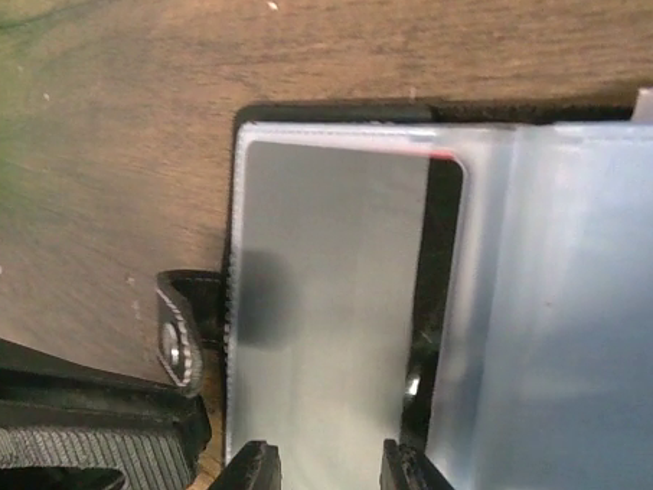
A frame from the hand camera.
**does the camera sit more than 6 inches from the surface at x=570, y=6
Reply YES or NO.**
NO

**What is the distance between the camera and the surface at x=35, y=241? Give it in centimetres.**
24.6 centimetres

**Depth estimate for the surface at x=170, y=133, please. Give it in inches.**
6.5 inches

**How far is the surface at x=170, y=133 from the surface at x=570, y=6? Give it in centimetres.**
11.4 centimetres

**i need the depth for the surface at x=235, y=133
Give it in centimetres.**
14.2 centimetres

